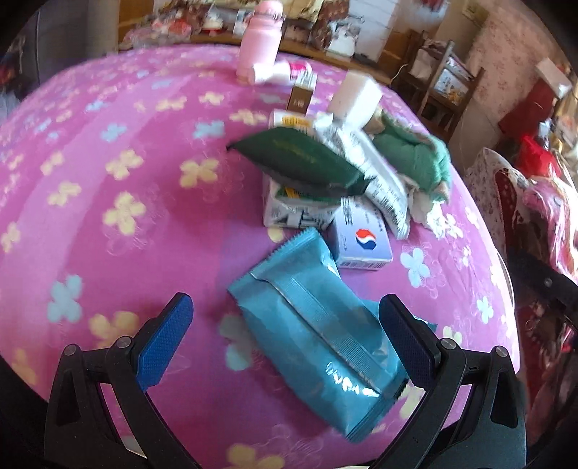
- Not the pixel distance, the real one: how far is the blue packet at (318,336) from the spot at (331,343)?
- 0.3 in
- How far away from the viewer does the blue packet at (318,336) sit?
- 4.1 in
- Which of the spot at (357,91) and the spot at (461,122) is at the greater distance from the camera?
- The spot at (461,122)
